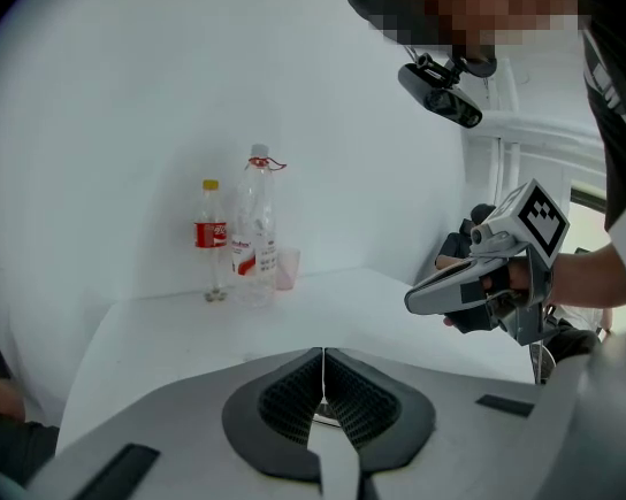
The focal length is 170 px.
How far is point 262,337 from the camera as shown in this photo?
0.249m

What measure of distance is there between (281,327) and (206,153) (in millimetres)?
359

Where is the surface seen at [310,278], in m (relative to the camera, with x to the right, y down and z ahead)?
(-0.008, 0.081, 0.481)

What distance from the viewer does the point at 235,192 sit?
352 mm

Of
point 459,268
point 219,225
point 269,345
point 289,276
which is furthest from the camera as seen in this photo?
point 289,276

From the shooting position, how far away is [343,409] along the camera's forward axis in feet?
0.239

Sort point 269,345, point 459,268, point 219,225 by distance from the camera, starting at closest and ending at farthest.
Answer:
1. point 459,268
2. point 269,345
3. point 219,225

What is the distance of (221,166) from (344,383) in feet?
1.316

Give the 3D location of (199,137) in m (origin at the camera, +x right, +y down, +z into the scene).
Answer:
(-0.220, -0.221, 0.278)

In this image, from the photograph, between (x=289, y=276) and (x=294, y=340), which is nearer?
(x=294, y=340)

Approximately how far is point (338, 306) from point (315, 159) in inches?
14.31

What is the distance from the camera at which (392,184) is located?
570mm

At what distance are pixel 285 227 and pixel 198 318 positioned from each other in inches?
11.10

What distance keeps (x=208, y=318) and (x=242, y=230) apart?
0.169 meters

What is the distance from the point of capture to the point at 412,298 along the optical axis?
156mm

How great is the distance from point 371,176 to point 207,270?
51.4 cm

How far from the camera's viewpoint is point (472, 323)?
0.497ft

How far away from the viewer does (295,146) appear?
0.389m

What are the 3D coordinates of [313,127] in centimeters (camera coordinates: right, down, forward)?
(-0.1, -31.1, 39.3)

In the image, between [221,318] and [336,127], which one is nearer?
[221,318]

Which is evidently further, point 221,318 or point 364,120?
point 364,120

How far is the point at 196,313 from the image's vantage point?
27.3cm

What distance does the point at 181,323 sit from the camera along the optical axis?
0.790 feet
